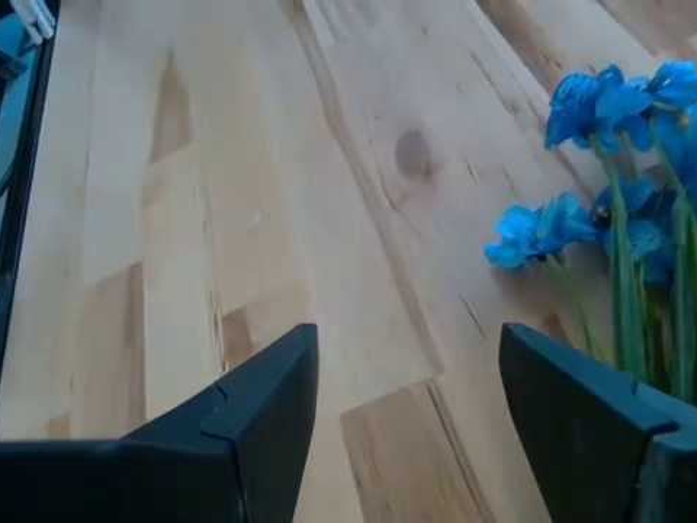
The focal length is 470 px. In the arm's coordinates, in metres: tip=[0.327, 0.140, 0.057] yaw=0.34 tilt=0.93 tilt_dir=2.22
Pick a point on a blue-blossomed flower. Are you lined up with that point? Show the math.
Blue-blossomed flower: pixel (667, 189)
Going straight down, the gripper lands at: (476, 405)
Gap right in the image: about 0.070 m
Gap up in the image: about 0.055 m
Image right, in the arm's axes = (cos(yaw), sin(yaw)) = (cos(0.34), sin(0.34)) = (0.943, 0.333)
Image up, in the arm's axes = (-sin(yaw), cos(yaw)) = (-0.333, 0.943)
Move = gap right * image right + gap up * image up = 0.070 * (0.943, 0.333) + 0.055 * (-0.333, 0.943) = (0.048, 0.075) m
Goal = tip + move = (0.327, 0.140) + (0.048, 0.075) = (0.375, 0.215) m
Length of the move = sqrt(0.048^2 + 0.075^2) = 0.089 m
Lined up (within 0.02 m)? 0.089 >= 0.02, so no
